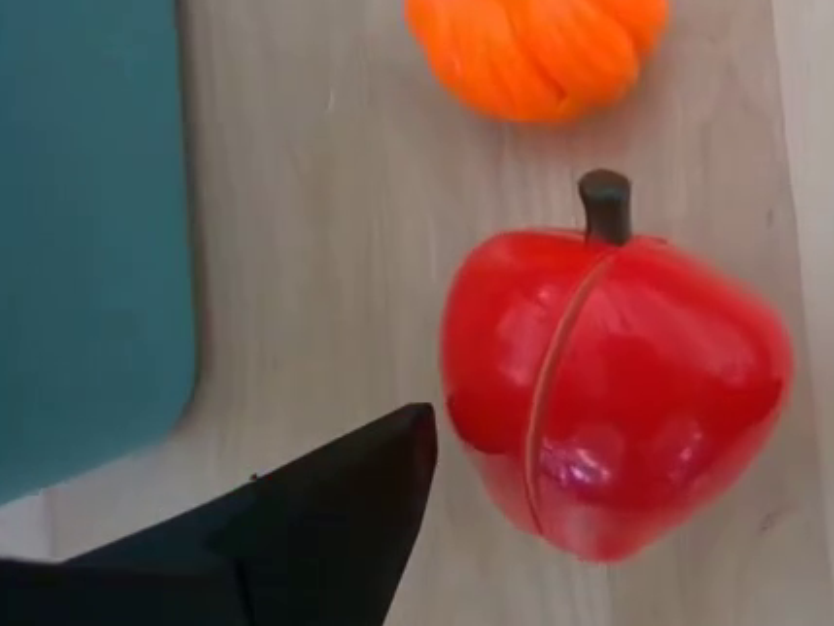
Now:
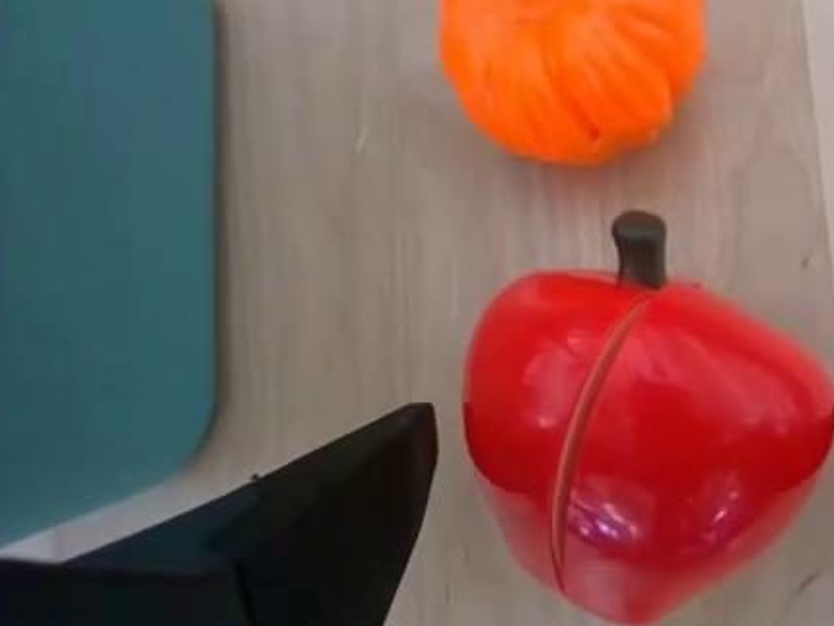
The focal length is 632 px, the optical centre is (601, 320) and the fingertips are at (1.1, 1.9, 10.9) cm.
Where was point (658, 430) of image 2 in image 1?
[623, 379]
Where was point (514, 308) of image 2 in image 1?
[486, 266]
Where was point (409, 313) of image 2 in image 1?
[386, 270]
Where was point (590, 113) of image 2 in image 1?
[556, 74]
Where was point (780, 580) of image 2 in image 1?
[745, 521]
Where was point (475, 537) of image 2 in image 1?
[456, 489]
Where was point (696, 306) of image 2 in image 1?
[660, 261]
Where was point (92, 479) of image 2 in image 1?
[81, 445]
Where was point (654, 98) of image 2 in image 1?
[619, 57]
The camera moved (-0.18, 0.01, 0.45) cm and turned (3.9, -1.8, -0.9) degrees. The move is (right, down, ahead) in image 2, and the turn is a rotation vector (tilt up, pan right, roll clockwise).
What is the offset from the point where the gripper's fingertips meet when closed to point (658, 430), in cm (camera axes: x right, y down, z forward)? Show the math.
In image 1: (623, 379)
Lens distortion: small
Corrected for the turn = (623, 379) rotated by (-3.9, 1.8, 0.9) degrees = (642, 423)
Parallax in x = 642 − 658 = -16 px
Pixels from centre = 642 − 601 = 41 px
Depth = (focal length × move right − pixels from centre × move ahead) ÷ parallax = (632 × (-0.18) − 41 × 0.45) ÷ (-16) = (-113.76 − 18.45) ÷ (-16) = -132.21 ÷ (-16) = 8.3 cm
Right of the camera = (x − centre x) × depth ÷ focal length = (658 − 601) × 8.3 ÷ 632 = 0.7 cm
Down from the camera = (y − centre y) × depth ÷ focal length = (430 − 320) × 8.3 ÷ 632 = 1.4 cm
Offset = (right, down, depth) − fingertips = (0.7, 1.4, 8.3) − (1.1, 1.9, 10.9) = (-0.4, -0.5, -2.6) cm
If I closed now, would that point be between the fingertips? maybe
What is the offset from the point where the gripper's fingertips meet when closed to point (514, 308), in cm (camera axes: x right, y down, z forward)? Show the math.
In image 1: (486, 266)
Lens distortion: small
Corrected for the turn = (486, 266) rotated by (-3.9, 1.8, 0.9) degrees = (507, 308)
Parallax in x = 507 − 514 = -7 px, too small to triangulate
Depth ≈ 9.3 cm
Right of the camera = (x − centre x) × depth ÷ focal length = (514 − 601) × 9.3 ÷ 632 = -1.3 cm
Down from the camera = (y − centre y) × depth ÷ focal length = (308 − 320) × 9.3 ÷ 632 = -0.2 cm
Offset = (right, down, depth) − fingertips = (-1.3, -0.2, 9.3) − (1.1, 1.9, 10.9) = (-2.4, -2.1, -1.6) cm
If I closed now, would that point be between the fingertips? no
